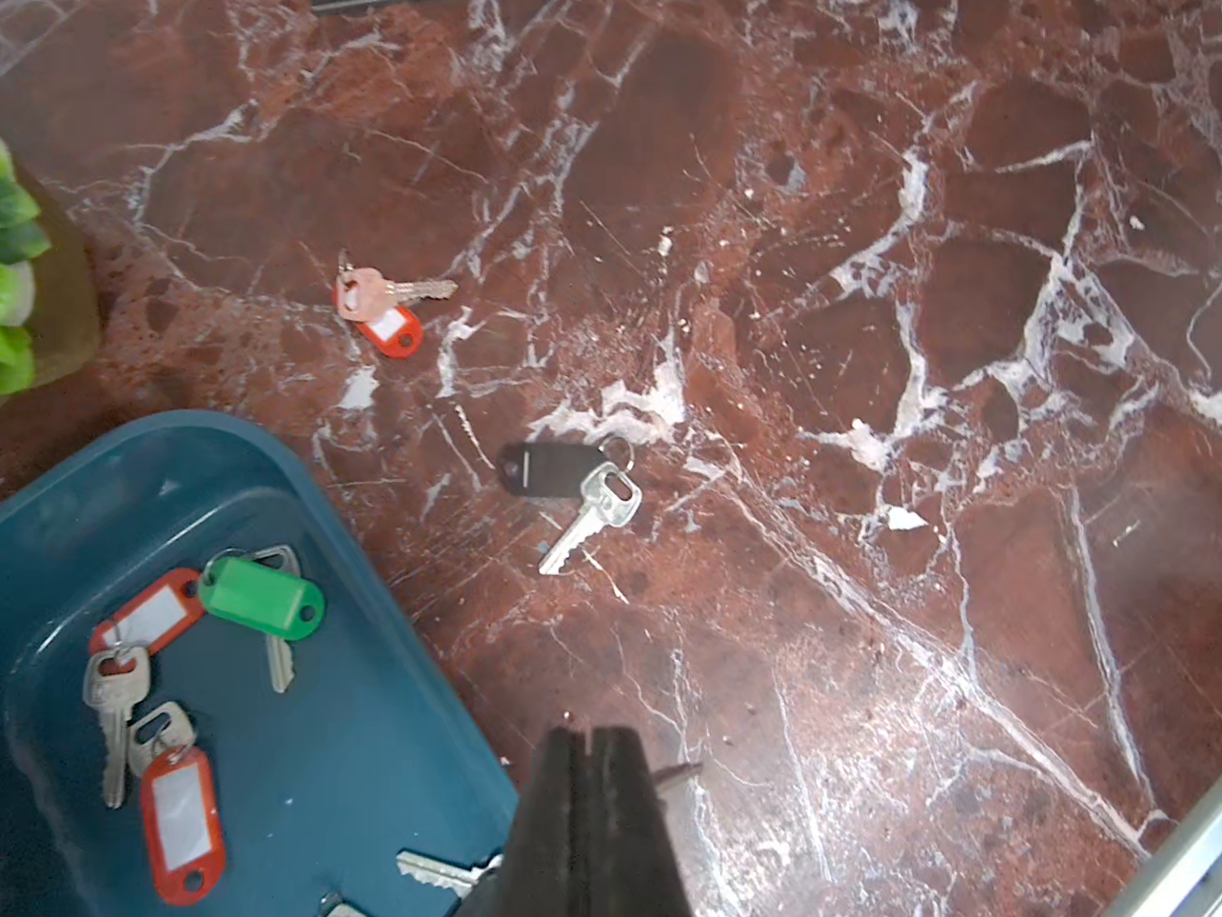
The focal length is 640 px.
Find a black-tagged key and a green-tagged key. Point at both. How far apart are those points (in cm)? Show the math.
Black-tagged key: at (539, 468), depth ≈ 28.1 cm
Green-tagged key: at (253, 595), depth ≈ 25.3 cm
Difference in the image plane ≈ 11.9 cm
Depth difference = 28.1 - 25.3 = 2.8 cm
Distance = √(difference in the image plane² + depth difference²) = √(11.9² + 2.8²) = 12.2 cm
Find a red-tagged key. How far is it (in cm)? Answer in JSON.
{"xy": [184, 828], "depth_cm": 23.4}
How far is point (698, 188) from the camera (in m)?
0.323
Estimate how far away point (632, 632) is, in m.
0.267
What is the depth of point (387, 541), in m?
0.272
